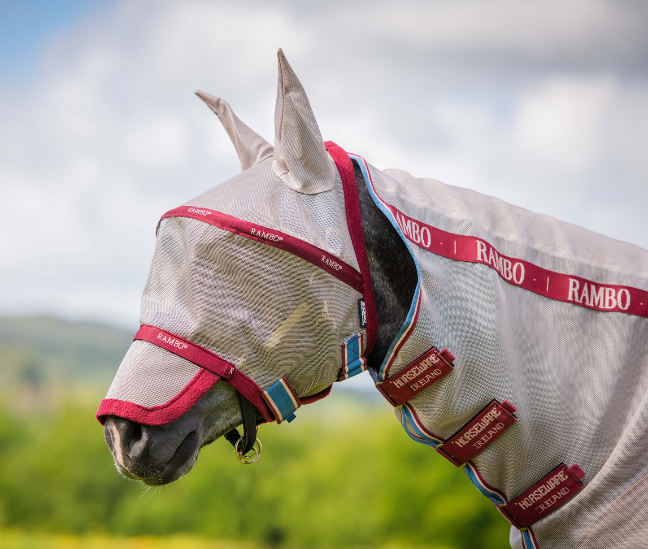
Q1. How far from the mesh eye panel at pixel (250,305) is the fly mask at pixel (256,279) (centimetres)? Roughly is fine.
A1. 4 cm

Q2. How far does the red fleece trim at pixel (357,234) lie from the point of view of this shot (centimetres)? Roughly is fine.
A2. 121 cm

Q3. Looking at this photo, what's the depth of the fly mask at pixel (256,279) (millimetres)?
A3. 1160 mm

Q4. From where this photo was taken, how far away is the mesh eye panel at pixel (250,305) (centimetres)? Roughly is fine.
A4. 116 cm

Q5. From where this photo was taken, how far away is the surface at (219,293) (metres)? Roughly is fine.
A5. 1.15 m

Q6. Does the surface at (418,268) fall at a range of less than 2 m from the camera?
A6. yes

